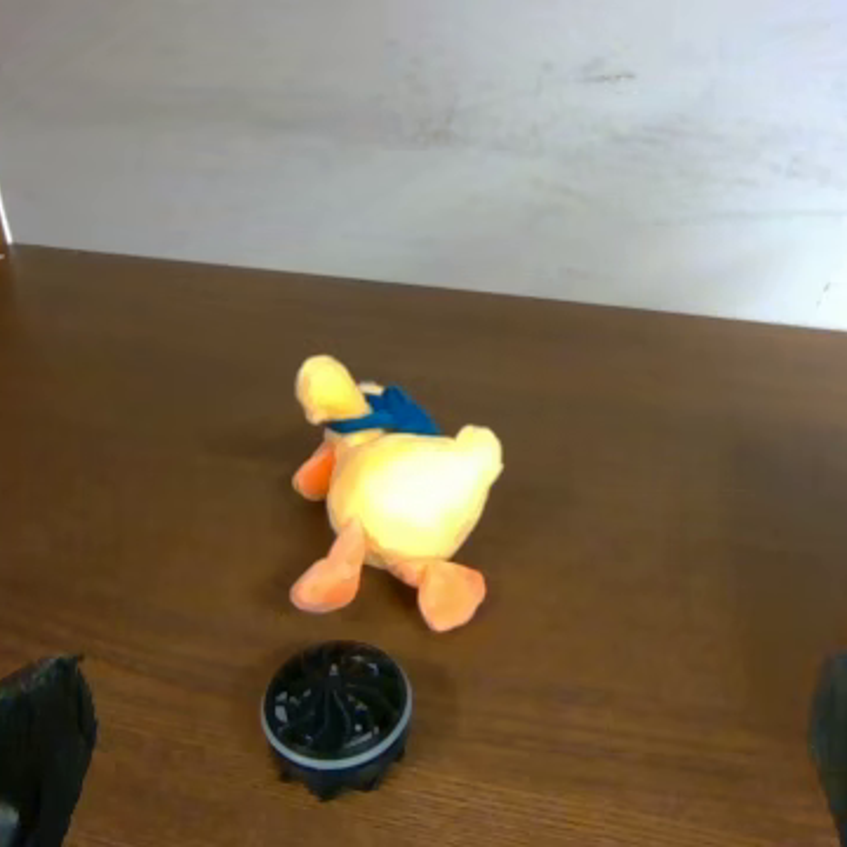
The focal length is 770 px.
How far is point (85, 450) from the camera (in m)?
0.425
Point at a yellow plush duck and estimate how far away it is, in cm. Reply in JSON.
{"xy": [398, 478], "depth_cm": 32.3}
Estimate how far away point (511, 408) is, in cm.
47.6
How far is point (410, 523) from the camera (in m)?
0.321
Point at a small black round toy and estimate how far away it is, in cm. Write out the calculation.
Location: (337, 707)
Endpoints: (322, 643), (354, 786)
Size in pixels = sqrt((354 - 322)**2 + (786 - 643)**2) = 147 px
Real size ~ 5.0 cm
Distance from the camera = focal length * real size / size in pixels = 770 * 5.0 / 147 = 26.2 cm
